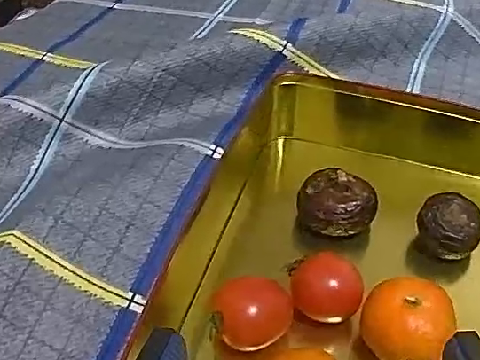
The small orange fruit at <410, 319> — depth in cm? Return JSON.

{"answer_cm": 21.0}

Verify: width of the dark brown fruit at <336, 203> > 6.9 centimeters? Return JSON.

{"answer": false}

